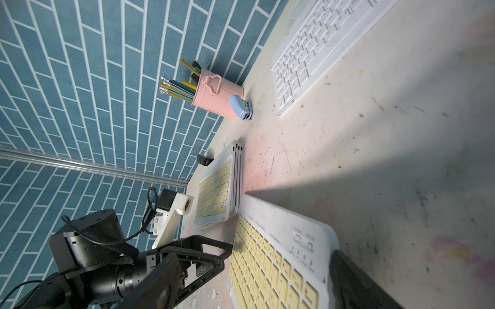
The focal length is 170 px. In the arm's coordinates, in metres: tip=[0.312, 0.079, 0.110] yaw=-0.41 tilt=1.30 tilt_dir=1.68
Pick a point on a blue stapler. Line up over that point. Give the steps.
Blue stapler: pixel (241, 105)
Where the gripper would land: (309, 261)
Offset right in the image ≈ -0.155 m
Offset up in the image ≈ 0.284 m
Image right, in the arm's axes = (cos(yaw), sin(yaw)) = (cos(-0.41), sin(-0.41)) = (0.917, -0.399)
Image up, in the arm's axes = (-sin(yaw), cos(yaw)) = (0.399, 0.917)
Move = offset right × image right + offset up × image up = -0.155 × (0.917, -0.399) + 0.284 × (0.399, 0.917) = (-0.029, 0.322) m
Goal = tip + move = (0.312, 0.079) + (-0.029, 0.322) = (0.283, 0.401) m
Length of the move = √((-0.029)² + 0.322²) = 0.323 m
Already lined up (within 0.02 m)? 0.323 ≥ 0.02, so no
